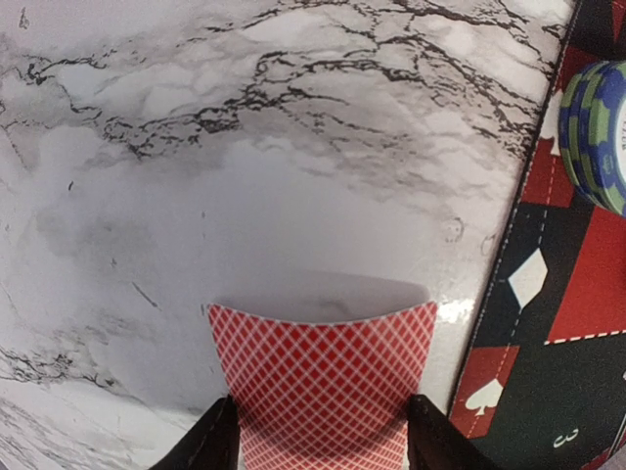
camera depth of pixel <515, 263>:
7.5 cm
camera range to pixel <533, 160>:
6.6 cm
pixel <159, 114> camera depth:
6.6 cm
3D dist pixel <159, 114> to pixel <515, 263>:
9.5 cm
